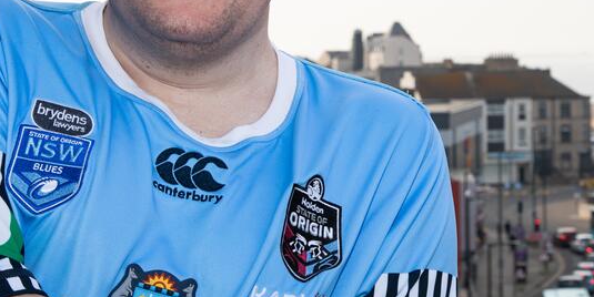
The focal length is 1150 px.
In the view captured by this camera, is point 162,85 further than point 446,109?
No

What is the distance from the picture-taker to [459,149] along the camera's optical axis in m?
44.0

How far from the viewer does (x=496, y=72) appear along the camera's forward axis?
60.1m

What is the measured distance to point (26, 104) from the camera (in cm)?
173

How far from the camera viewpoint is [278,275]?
1786 millimetres

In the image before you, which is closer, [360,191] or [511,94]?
[360,191]

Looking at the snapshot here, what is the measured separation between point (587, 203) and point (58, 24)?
44.5 m

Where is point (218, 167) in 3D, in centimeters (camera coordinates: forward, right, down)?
(179, -12, 3)

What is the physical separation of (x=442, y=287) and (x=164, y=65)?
0.57 metres

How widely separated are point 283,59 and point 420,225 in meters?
0.40

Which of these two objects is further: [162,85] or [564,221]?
[564,221]

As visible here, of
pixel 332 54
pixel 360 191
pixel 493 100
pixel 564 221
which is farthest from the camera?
pixel 332 54

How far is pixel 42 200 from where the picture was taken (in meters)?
1.68

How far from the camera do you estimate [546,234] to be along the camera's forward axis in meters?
37.5

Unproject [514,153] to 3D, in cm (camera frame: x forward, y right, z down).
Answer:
(5681, 1088, 26)

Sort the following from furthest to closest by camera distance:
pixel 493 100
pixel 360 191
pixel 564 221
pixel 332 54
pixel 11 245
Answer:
pixel 332 54 > pixel 493 100 > pixel 564 221 > pixel 360 191 > pixel 11 245

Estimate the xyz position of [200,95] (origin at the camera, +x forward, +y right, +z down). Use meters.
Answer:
(1.86, -0.15, -0.08)

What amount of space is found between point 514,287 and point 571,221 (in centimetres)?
1413

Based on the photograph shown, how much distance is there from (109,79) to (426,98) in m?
52.5

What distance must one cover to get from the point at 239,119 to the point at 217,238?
8.7 inches

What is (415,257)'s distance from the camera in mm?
1843

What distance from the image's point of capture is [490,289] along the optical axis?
89.7 ft

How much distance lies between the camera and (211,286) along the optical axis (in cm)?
174
